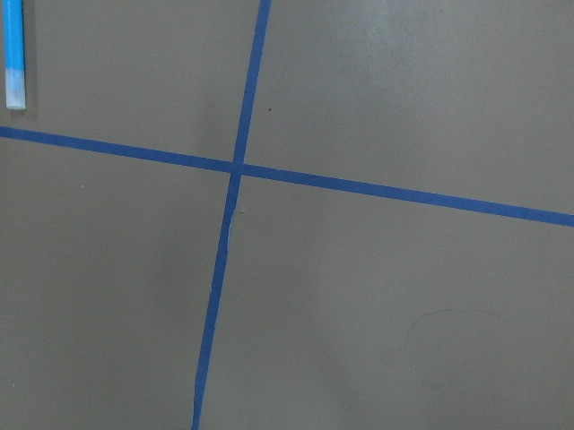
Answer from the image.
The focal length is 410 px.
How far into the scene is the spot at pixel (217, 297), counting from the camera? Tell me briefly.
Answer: The z-distance from the camera to the spot at pixel (217, 297) is 37.6 cm.
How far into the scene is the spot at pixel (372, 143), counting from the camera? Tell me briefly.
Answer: The z-distance from the camera to the spot at pixel (372, 143) is 36.7 cm.
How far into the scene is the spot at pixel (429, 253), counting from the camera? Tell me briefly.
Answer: The z-distance from the camera to the spot at pixel (429, 253) is 36.3 cm.
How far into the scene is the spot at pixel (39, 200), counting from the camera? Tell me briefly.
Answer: The z-distance from the camera to the spot at pixel (39, 200) is 38.8 cm.
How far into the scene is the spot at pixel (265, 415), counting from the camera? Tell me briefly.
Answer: The z-distance from the camera to the spot at pixel (265, 415) is 37.2 cm.
